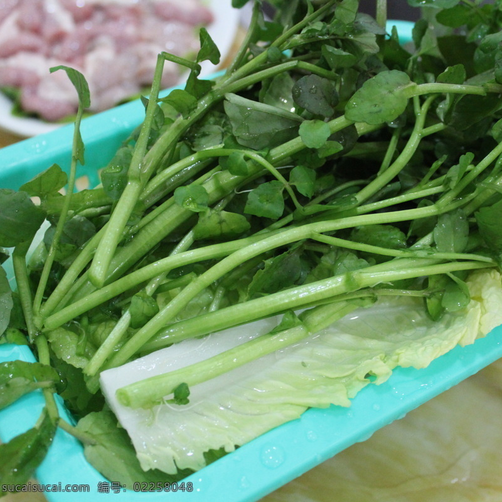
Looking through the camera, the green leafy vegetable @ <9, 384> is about 25.1 cm away.
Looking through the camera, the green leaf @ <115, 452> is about 25.7 cm away.
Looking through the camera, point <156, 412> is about 26.6 cm away.
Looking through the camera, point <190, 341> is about 28.9 cm away.
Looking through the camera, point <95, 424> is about 26.1 cm away.
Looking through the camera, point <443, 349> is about 28.3 cm away.
